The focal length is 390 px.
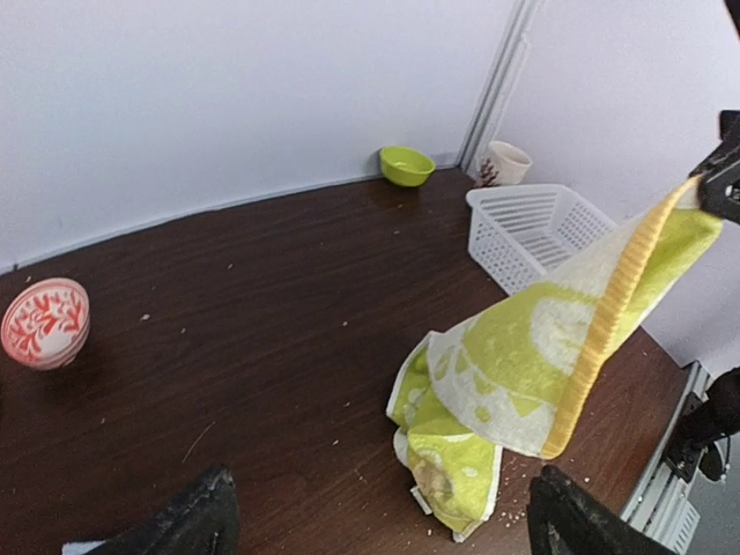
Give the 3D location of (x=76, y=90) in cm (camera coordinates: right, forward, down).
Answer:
(-38.3, 34.5, -25.1)

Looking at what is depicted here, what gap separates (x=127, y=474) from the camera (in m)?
0.288

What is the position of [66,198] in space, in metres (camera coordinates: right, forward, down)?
(-0.448, 0.423, -0.130)

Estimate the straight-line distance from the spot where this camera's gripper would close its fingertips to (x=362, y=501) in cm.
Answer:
28.6

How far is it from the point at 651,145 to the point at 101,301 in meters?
0.936

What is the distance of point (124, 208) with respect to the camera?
502mm

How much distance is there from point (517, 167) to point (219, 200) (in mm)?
538

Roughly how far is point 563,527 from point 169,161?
2.007 ft

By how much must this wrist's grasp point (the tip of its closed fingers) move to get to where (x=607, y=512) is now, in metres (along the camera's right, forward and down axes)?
(0.048, -0.029, -0.005)

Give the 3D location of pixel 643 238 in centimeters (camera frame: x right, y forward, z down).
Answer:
(12.2, 15.1, -2.3)

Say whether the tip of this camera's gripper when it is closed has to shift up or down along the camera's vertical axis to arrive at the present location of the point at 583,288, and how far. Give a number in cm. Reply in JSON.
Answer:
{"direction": "up", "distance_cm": 5.3}

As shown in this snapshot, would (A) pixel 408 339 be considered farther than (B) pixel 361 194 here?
No

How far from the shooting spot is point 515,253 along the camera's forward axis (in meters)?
0.529

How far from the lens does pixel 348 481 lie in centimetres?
34.7

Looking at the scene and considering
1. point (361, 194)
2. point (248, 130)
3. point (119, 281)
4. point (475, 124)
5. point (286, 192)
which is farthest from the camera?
point (475, 124)

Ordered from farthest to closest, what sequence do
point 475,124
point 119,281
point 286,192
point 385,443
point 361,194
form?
point 475,124, point 361,194, point 286,192, point 119,281, point 385,443

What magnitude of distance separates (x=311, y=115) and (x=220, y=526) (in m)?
0.639

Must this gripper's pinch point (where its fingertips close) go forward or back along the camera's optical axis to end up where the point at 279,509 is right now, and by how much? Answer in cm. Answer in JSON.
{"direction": "forward", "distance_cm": 21.8}

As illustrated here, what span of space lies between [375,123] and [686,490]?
0.826m

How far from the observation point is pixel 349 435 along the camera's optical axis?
0.383 meters

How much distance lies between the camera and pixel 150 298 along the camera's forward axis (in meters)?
0.435

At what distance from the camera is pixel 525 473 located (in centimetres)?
39.0

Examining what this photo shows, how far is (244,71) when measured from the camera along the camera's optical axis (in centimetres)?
48.1

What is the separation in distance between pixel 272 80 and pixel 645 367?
30.60 inches

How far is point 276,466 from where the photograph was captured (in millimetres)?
340

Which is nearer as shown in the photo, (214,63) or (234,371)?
(234,371)

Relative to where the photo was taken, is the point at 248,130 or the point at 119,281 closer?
the point at 119,281
